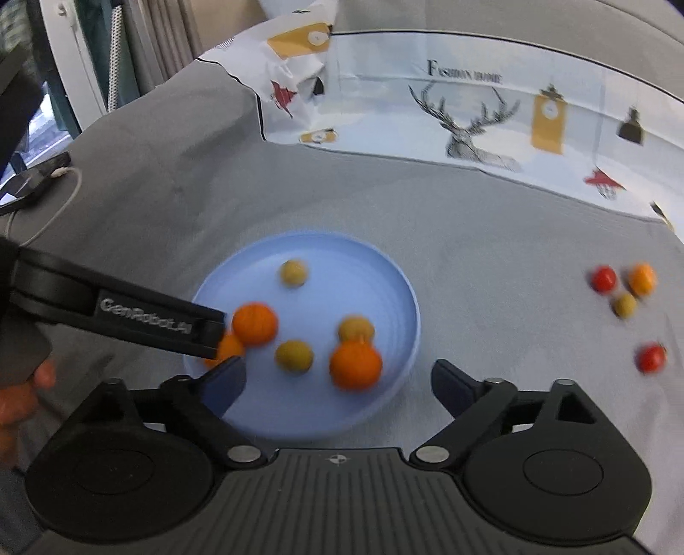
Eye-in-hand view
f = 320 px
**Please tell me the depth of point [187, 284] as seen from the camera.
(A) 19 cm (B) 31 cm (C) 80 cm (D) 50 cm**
(B) 31 cm

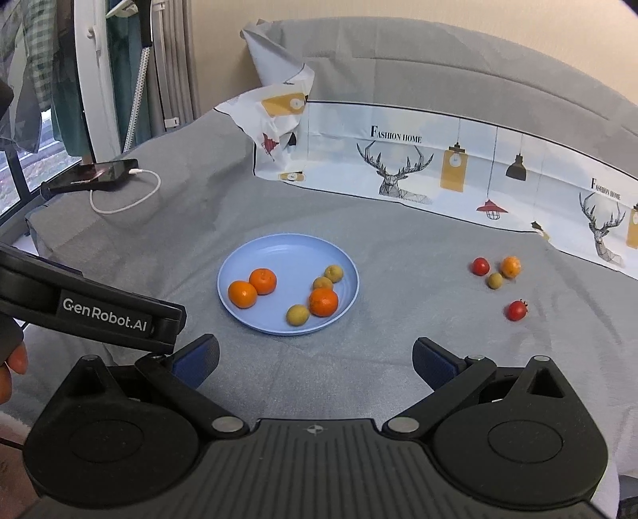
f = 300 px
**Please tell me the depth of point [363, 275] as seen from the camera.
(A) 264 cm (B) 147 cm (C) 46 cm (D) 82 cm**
(C) 46 cm

